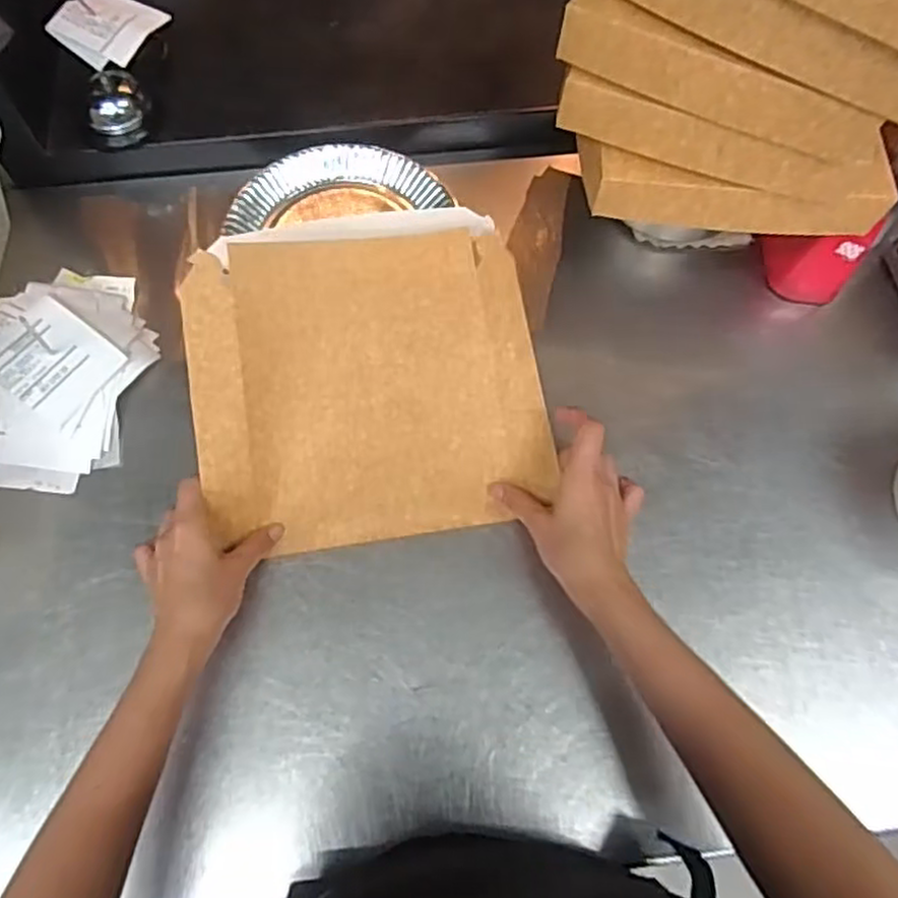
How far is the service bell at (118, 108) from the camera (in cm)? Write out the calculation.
Edges: (118, 68), (118, 148)
Actual size ≈ 7.6 cm
Size in the image = 148 − 68 = 80 px
Focal length ≈ 730 px
Depth = focal length × actual size / size in the image = 730 × 7.6 / 80 = 69.3 cm
